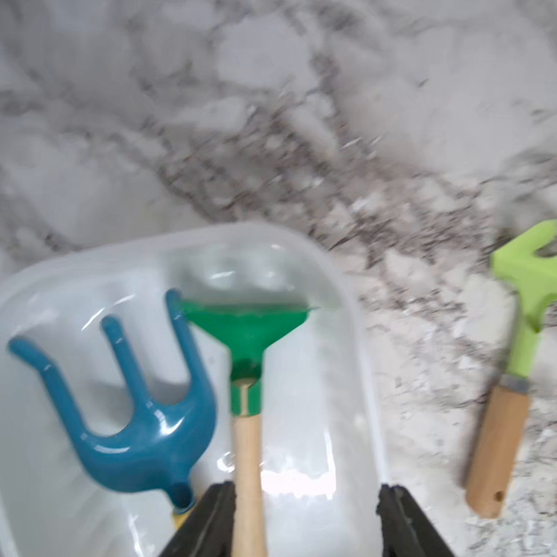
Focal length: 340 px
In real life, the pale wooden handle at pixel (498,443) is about 80 mm long.
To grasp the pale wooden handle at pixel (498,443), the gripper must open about 25 mm.
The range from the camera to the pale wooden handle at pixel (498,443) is 222 mm.
